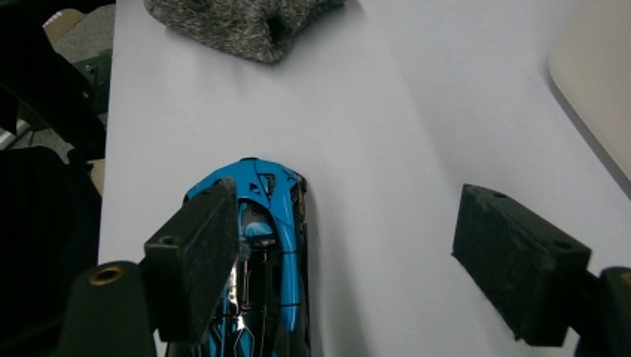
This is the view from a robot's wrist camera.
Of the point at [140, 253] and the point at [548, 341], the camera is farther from the point at [140, 253].
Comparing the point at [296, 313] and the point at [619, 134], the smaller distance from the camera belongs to the point at [296, 313].
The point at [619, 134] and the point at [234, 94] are twenty-five centimetres apart.
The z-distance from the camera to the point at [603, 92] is twenty centimetres.
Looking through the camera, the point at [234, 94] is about twenty-four centimetres away.
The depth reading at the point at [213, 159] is twenty-two centimetres.
